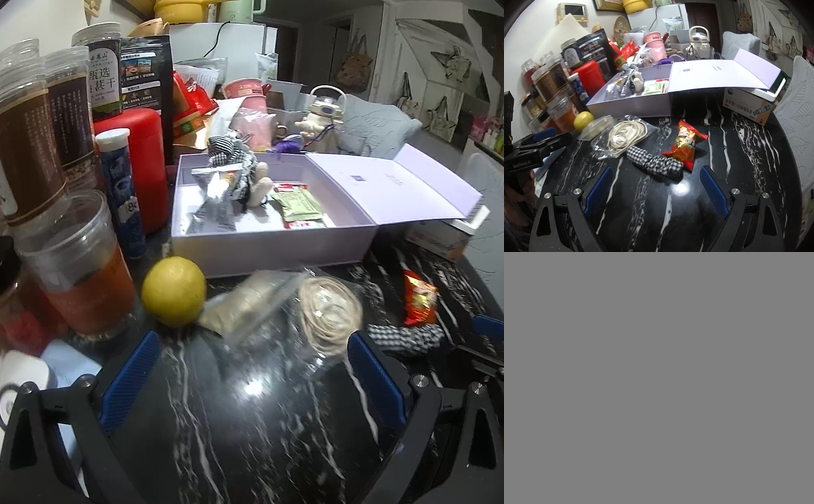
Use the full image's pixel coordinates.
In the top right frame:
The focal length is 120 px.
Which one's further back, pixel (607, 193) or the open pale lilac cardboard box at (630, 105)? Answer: the open pale lilac cardboard box at (630, 105)
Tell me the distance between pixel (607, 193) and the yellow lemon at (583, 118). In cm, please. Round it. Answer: 19cm
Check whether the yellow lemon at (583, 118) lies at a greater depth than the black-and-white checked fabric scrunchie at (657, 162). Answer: yes
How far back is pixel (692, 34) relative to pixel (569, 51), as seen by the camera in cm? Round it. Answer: 15cm
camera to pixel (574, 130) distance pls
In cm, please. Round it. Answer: 29cm
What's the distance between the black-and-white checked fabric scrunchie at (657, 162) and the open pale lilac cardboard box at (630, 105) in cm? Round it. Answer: 15cm
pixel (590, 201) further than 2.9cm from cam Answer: yes
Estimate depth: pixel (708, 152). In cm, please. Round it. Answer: 18cm
